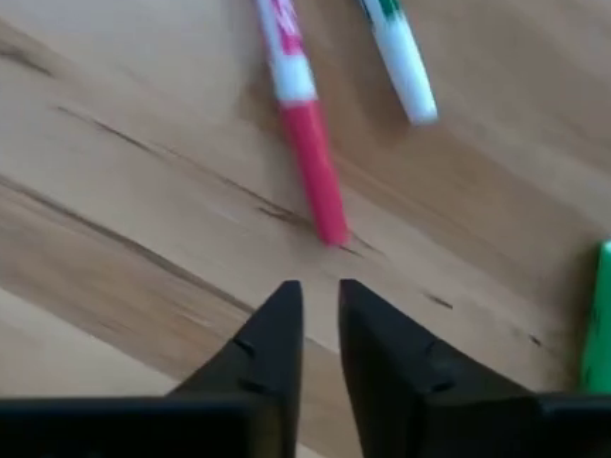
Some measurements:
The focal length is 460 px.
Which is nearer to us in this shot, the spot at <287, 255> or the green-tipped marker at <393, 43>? The green-tipped marker at <393, 43>.
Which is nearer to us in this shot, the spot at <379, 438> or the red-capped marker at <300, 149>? The spot at <379, 438>.
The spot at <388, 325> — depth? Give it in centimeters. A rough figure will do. 8 cm.
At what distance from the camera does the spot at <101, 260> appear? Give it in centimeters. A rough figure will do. 16 cm.
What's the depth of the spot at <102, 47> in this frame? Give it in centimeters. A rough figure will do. 14 cm.
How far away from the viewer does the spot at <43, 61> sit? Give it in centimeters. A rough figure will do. 14 cm.
